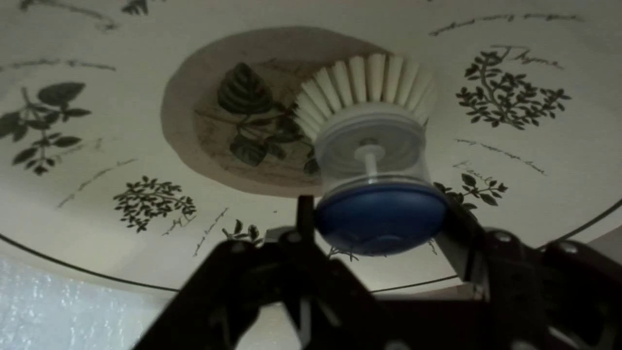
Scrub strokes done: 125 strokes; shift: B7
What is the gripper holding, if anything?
The gripper is holding a small brush with a blue top and white bristles.
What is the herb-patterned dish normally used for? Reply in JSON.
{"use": "serving or holding food"}
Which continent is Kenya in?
Kenya is in Africa.
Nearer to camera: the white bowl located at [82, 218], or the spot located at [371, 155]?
The spot located at [371, 155].
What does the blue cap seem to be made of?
Plastic
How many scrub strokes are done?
125 strokes
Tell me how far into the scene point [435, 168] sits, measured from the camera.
23.5 centimeters.
